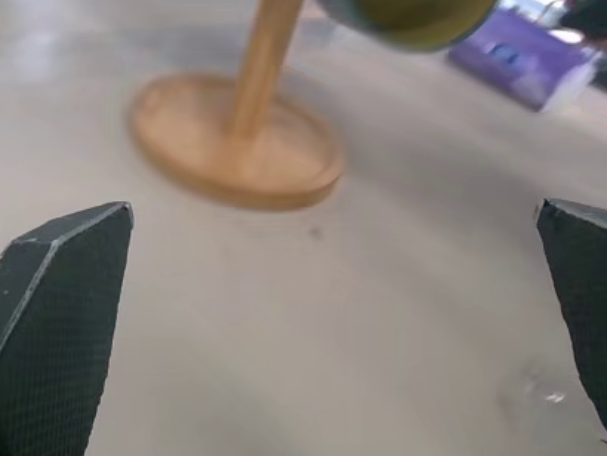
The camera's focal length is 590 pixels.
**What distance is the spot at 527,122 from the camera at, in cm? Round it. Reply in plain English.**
In this image, the depth of the spot at 527,122 is roughly 52 centimetres.

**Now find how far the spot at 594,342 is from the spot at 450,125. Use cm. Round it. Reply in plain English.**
Straight-line distance, the spot at 450,125 to the spot at 594,342: 38 centimetres.

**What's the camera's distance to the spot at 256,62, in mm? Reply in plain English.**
Looking through the camera, the spot at 256,62 is about 280 millimetres away.

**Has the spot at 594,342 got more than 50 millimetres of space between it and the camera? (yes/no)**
yes

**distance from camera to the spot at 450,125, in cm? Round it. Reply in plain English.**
The z-distance from the camera to the spot at 450,125 is 45 centimetres.

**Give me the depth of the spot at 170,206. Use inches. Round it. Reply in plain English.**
From where the picture was taken, the spot at 170,206 is about 10 inches away.

